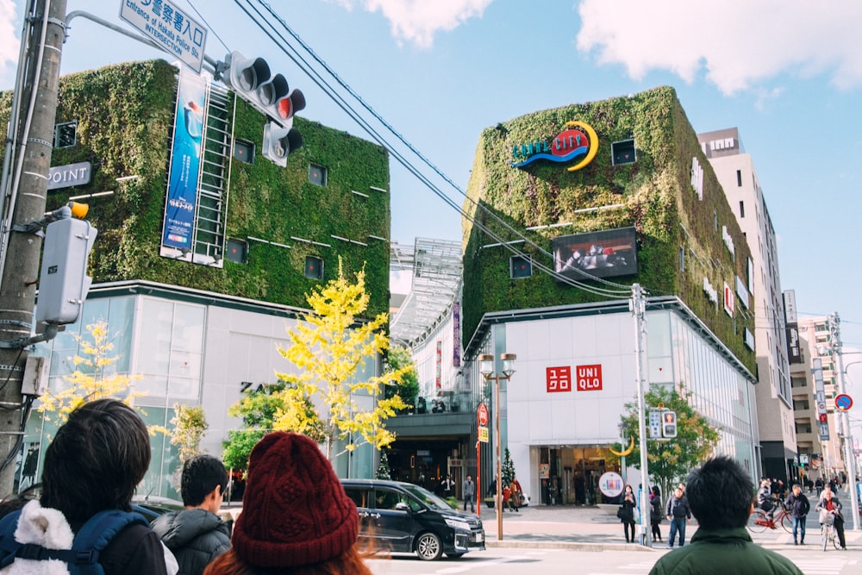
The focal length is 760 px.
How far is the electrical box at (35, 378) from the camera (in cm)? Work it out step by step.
Edge pixels: (39, 356), (33, 396)
Actual size ≈ 35.3 cm
Size in the image = √((39 − 33)² + (396 − 356)²) = 40 px
Distance from the camera = focal length × actual size / size in the image = 760 × 35.3 / 40 = 670.7 cm
